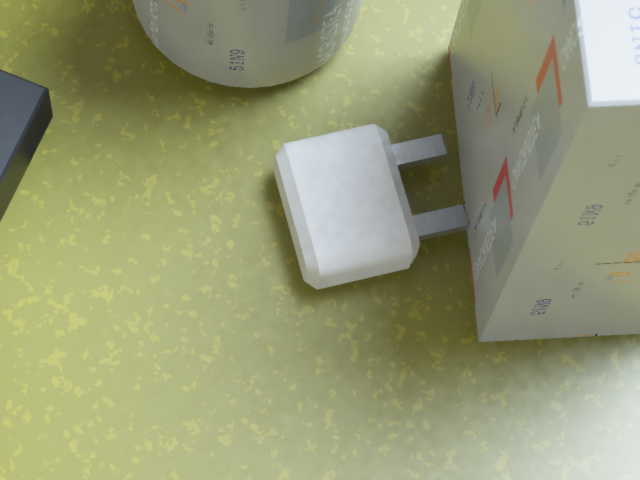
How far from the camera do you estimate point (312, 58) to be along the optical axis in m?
0.564

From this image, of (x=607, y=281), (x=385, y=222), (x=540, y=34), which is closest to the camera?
(x=540, y=34)

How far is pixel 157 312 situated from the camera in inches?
21.73

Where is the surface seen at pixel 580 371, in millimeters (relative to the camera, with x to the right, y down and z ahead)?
(73, 37, 554)

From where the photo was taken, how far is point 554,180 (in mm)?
439

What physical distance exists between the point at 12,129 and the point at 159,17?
0.168ft

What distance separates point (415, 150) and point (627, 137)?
14.8 cm

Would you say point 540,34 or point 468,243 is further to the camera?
point 468,243

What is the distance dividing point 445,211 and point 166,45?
92 millimetres

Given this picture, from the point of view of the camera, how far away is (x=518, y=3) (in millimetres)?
471

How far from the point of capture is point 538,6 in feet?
1.467

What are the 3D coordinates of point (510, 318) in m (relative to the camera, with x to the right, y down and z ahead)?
(0.051, 0.021, 0.535)

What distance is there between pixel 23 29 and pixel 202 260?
88mm

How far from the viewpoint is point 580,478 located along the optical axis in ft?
1.782

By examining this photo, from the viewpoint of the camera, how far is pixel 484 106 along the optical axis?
1.724 feet

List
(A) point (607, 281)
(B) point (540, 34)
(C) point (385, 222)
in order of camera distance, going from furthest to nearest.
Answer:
(C) point (385, 222) → (A) point (607, 281) → (B) point (540, 34)

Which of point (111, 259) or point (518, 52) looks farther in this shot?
point (111, 259)

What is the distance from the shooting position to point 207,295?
554 mm

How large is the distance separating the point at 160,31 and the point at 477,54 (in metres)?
0.092

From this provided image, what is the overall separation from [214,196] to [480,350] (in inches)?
3.42

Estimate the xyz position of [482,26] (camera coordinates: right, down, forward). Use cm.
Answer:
(4.3, -5.6, 52.3)

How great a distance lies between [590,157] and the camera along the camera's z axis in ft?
1.403

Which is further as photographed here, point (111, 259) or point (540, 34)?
point (111, 259)
